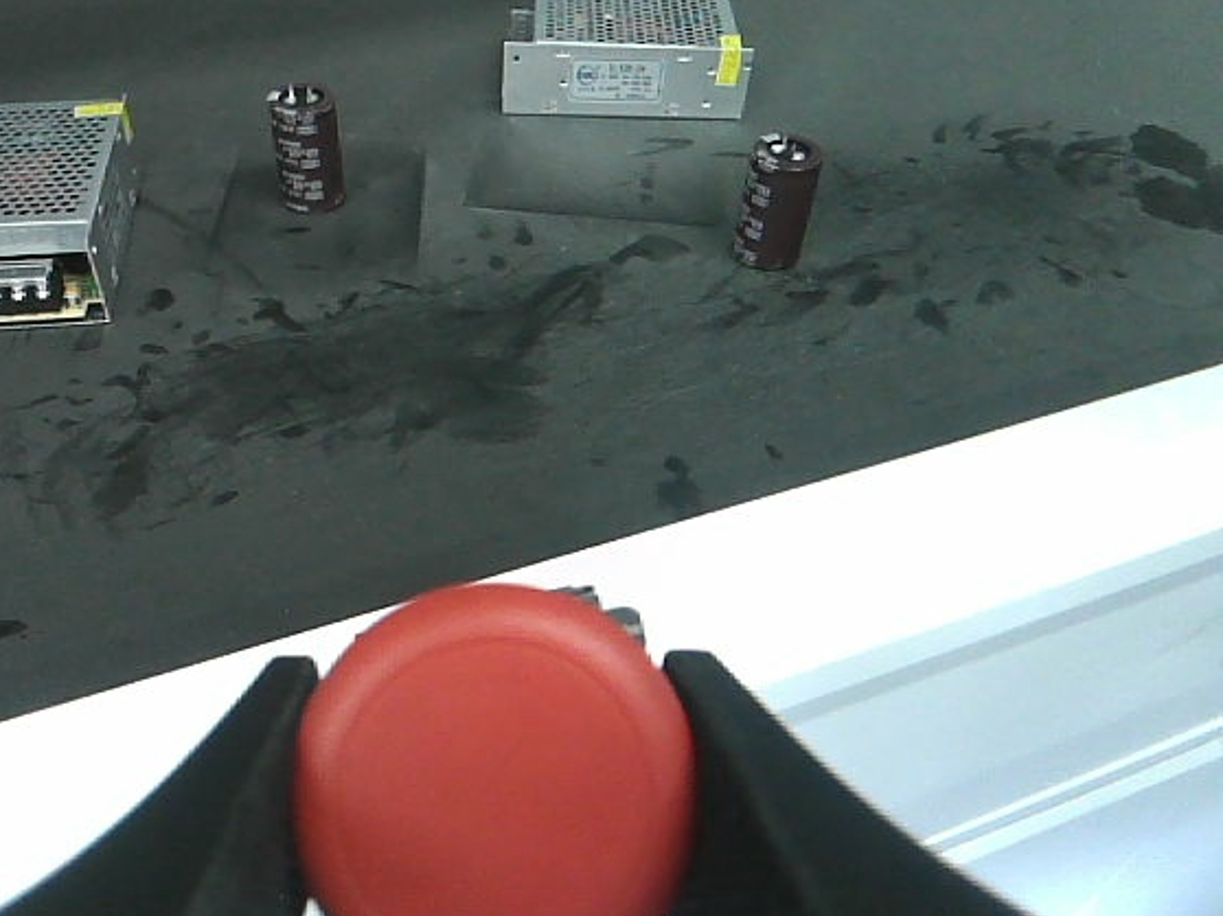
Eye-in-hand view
Q1. How long would the maroon capacitor @ 299,108 be if I held it up to a ruler? Answer in inches. Return JSON.
A1. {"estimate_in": 2.2}

Q2. Please tell me the depth of the maroon capacitor @ 299,108 as seen from the camera. Answer in inches. Return JSON.
A2. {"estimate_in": 19.0}

Q3. What's the grasp width for the maroon capacitor @ 299,108? Answer in inches. Return JSON.
A3. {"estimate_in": 1.2}

